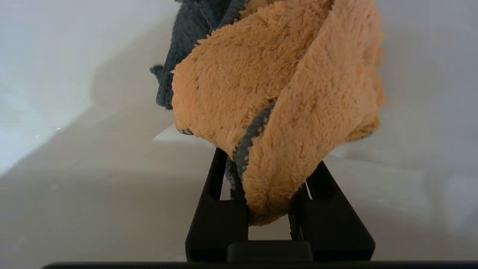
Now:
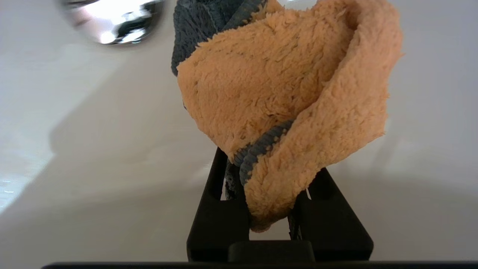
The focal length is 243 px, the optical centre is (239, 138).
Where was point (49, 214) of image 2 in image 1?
[48, 175]
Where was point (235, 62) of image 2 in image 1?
moved
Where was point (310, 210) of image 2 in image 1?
on the gripper
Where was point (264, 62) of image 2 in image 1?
moved
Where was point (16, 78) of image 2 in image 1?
out of view
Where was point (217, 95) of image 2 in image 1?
moved
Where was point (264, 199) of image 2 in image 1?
moved
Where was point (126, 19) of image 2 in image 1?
out of view
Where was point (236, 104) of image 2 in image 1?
moved
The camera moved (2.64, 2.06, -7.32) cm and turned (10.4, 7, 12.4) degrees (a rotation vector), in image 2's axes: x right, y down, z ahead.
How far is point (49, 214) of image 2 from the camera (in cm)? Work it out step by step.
In image 1: (48, 175)
Lens distortion: small
Without the rotation = (48, 175) rotated by (-10.4, -7, -12.4) degrees = (0, 282)
Parallax in y = 282 − 214 = 68 px
Pixels from centre = 282 − 138 = 144 px
Depth = (focal length × move down − pixels from centre × move ahead) ÷ parallax = (243 × 2.06 − 144 × (-7.32)) ÷ 68 = (500.58 − (-1054.08)) ÷ 68 = 1554.66 ÷ 68 = 22.9 cm
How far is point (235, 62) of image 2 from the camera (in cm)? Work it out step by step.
In image 1: it moved, so can't triangulate
Depth ≈ 7.9 cm
